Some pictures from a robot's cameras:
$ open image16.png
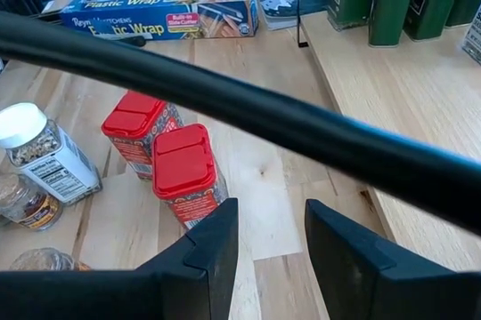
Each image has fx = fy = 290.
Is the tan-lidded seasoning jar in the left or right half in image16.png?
left
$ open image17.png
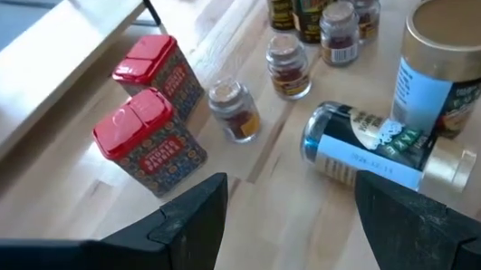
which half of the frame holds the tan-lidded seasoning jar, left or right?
right
